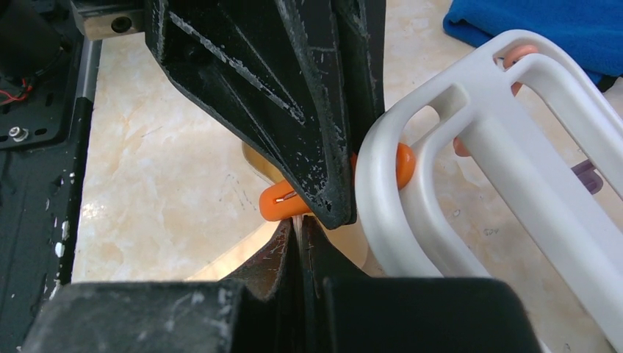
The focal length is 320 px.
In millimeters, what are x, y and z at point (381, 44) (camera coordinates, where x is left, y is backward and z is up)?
(-20, -89, 38)

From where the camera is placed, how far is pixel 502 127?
0.322ft

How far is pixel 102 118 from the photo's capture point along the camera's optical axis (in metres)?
0.292

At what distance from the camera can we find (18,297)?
234 mm

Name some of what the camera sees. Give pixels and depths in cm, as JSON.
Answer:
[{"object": "orange clip", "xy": [279, 199], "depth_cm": 12.8}]

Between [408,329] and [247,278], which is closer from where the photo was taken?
[408,329]

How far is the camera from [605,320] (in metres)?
0.099

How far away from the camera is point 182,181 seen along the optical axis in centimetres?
25.9

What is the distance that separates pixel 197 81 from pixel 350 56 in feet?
0.165

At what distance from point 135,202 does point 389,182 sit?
0.242 meters

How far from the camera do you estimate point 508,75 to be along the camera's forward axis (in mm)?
108

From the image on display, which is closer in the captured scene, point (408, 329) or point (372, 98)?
point (408, 329)

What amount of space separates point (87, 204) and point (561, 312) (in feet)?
1.167

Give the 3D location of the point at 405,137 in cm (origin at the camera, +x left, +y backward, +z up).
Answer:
(-7.5, -25.5, 3.3)

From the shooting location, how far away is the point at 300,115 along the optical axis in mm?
86

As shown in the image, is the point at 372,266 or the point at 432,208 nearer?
the point at 432,208

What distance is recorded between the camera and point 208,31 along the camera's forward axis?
8.9cm

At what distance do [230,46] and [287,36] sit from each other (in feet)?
0.074
